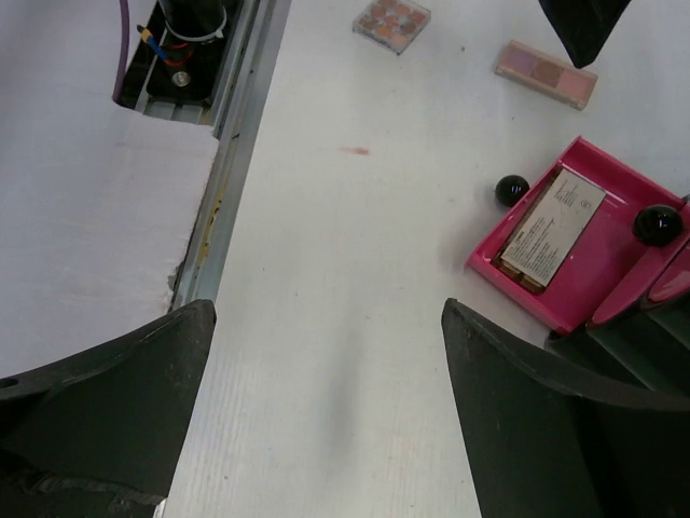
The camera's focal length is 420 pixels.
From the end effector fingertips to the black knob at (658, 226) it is 28 centimeters.
